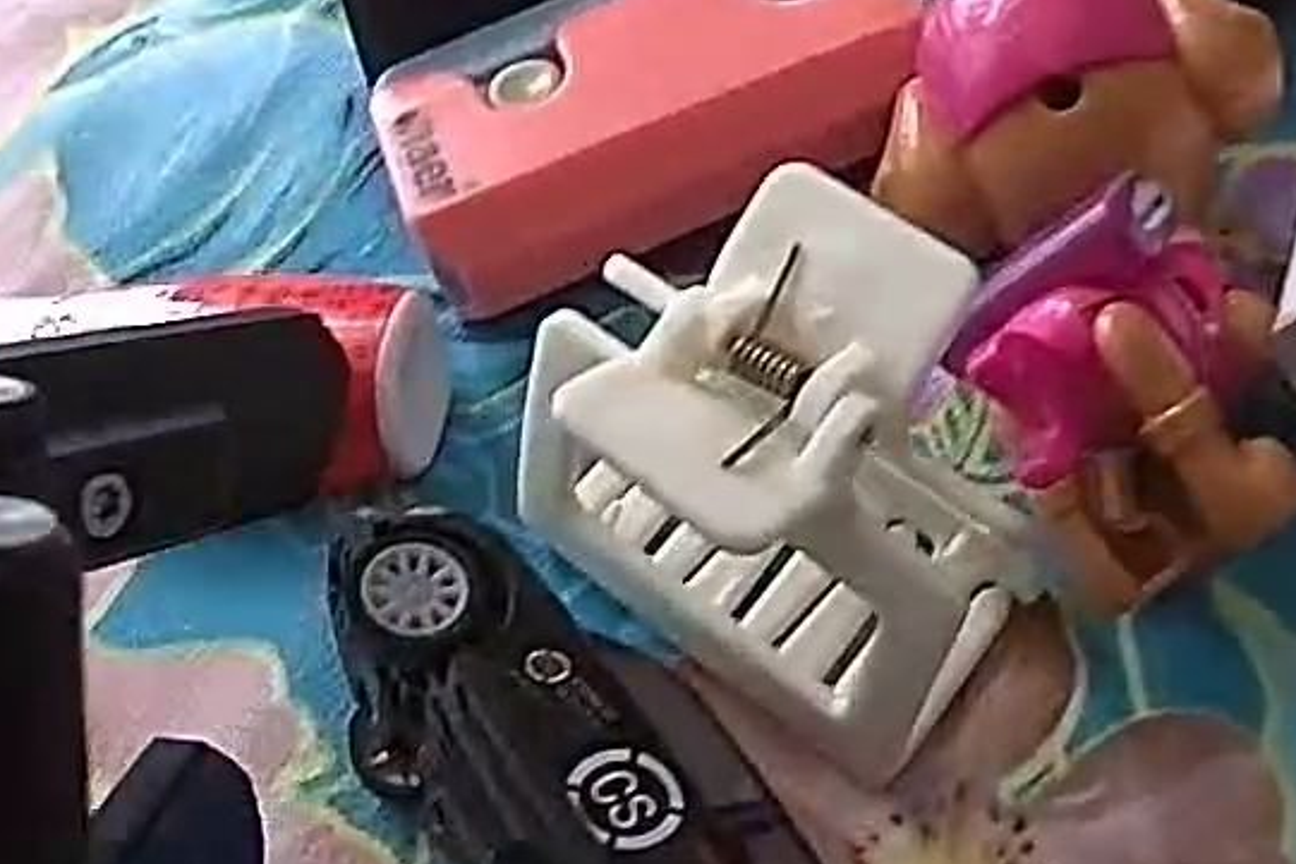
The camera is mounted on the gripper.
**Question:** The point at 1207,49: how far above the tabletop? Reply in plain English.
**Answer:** Its height is 0.03 m.

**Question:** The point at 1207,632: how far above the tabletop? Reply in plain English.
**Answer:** It's 0.00 m up.

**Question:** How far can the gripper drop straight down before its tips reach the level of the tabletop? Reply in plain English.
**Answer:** The tips are 0.02 m up.

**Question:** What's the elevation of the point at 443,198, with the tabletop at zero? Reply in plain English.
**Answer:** Its height is 0.02 m.

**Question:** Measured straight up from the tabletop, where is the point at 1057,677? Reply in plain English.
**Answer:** Its height is 0.00 m.

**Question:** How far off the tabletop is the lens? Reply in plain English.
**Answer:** The camera is at 0.15 m.

